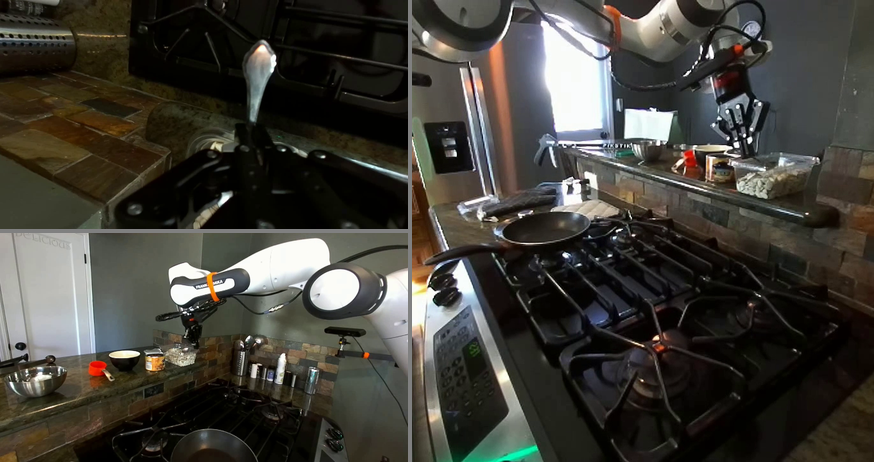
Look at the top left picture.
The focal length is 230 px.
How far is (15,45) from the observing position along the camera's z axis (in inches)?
17.43

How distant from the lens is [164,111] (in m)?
0.30

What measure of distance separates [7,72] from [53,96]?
141mm

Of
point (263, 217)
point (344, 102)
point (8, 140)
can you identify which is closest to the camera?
point (263, 217)

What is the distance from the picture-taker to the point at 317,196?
3.31 inches

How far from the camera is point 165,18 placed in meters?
0.40

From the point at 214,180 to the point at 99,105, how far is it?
34.7cm

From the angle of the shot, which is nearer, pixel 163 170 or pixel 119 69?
pixel 163 170

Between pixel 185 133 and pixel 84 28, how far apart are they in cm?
41.4

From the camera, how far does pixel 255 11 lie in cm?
35.7

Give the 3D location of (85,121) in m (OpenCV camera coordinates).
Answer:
(-0.176, 0.009, 0.344)

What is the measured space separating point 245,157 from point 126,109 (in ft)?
1.07

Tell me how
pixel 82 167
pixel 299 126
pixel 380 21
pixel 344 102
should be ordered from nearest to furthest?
pixel 82 167, pixel 380 21, pixel 344 102, pixel 299 126

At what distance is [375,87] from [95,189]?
1.237 feet

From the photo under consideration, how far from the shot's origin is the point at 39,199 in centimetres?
21.1

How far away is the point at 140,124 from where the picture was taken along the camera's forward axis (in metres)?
0.36

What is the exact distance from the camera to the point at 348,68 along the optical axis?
0.33m

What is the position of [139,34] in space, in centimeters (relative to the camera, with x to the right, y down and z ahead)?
(-13.0, -15.7, 45.5)

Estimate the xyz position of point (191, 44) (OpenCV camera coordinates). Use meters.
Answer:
(-0.025, -0.124, 0.404)

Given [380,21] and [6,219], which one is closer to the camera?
[6,219]

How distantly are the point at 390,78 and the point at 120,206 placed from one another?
0.38 metres

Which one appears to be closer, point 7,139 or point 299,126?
point 7,139

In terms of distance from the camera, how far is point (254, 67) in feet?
0.51
